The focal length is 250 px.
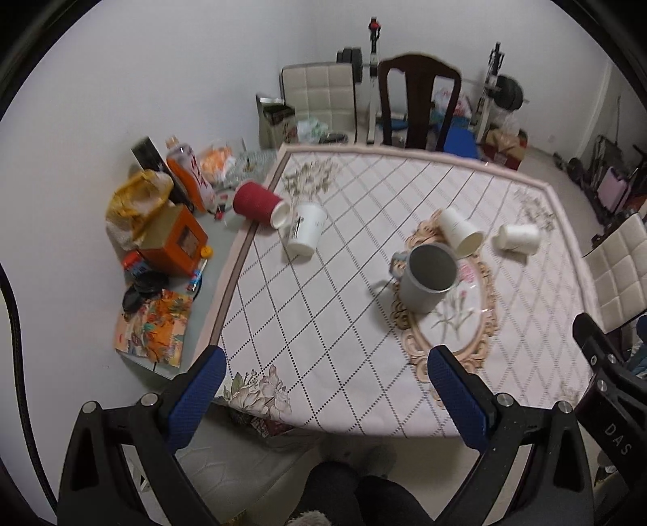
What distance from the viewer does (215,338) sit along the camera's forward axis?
420mm

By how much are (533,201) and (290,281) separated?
0.707 meters

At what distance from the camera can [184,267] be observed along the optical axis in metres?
0.461

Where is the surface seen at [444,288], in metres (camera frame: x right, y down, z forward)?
(0.181, 0.021, 0.346)

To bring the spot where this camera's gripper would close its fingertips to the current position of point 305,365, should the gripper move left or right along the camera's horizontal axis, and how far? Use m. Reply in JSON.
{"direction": "left", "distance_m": 0.031}

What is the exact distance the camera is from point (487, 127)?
1.550 m

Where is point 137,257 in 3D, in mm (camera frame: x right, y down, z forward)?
(-422, -38, 443)

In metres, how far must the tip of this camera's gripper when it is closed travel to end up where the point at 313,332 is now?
0.288

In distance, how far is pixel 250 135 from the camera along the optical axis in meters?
0.947

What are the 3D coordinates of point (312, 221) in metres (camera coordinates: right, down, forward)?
(-0.024, -0.098, 0.455)

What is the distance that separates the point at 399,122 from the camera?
73.41 inches

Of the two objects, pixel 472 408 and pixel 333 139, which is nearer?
pixel 472 408

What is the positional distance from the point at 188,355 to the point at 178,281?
17.4 centimetres

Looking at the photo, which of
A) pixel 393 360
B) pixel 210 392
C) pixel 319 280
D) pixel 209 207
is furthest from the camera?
pixel 209 207

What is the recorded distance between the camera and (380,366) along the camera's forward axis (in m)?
0.370

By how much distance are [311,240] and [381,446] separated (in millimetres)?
911

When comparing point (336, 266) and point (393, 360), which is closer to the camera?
point (393, 360)

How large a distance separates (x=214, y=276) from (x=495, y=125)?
2.371 meters

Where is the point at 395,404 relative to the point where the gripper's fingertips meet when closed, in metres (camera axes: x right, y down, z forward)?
(0.109, 0.167, 0.207)

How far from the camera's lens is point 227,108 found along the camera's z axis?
0.722 m

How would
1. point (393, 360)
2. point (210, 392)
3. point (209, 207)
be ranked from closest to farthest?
1. point (210, 392)
2. point (393, 360)
3. point (209, 207)

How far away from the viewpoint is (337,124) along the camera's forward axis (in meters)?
1.218

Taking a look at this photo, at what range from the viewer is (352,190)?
56.4cm

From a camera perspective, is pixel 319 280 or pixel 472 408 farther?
pixel 319 280

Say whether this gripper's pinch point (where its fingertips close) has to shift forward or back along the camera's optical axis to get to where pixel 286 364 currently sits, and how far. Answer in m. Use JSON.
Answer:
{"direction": "forward", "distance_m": 0.257}

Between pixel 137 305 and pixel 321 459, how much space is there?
89.9 centimetres

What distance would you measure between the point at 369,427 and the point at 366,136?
6.938 ft
